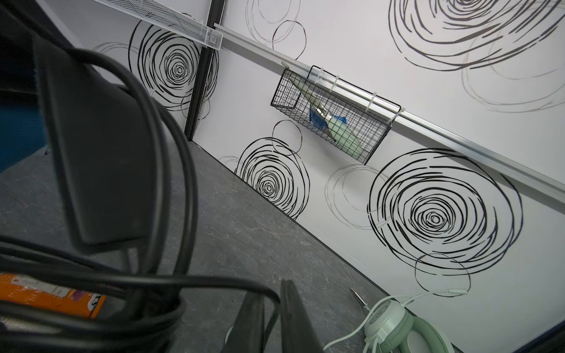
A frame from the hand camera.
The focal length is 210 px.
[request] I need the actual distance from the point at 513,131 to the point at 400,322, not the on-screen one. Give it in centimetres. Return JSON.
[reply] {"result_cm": 44.8}
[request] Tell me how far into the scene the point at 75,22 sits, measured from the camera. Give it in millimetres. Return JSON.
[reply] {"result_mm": 454}
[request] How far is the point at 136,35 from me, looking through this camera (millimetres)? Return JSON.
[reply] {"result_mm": 568}
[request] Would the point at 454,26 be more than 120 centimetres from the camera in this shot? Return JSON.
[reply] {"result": false}
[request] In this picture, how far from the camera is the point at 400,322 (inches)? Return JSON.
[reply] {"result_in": 16.6}
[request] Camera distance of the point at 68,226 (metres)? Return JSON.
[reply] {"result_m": 0.064}
